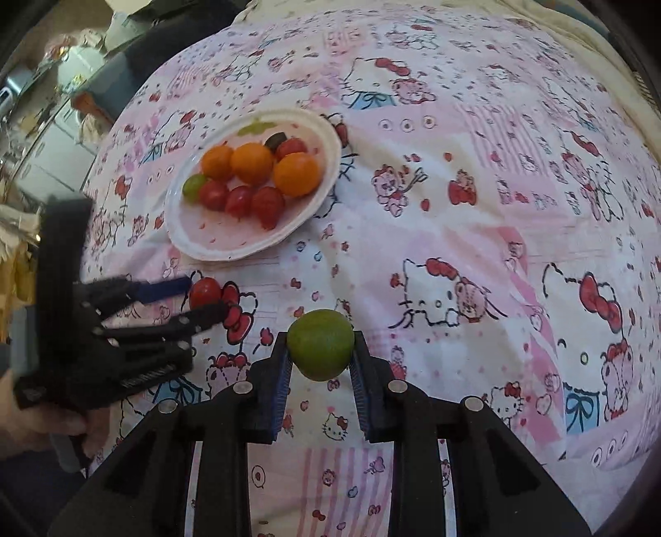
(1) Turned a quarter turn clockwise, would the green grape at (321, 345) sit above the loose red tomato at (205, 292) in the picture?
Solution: No
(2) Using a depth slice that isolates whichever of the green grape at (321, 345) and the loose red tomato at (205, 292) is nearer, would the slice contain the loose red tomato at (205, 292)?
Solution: No
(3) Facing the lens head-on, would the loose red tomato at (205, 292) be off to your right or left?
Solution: Right
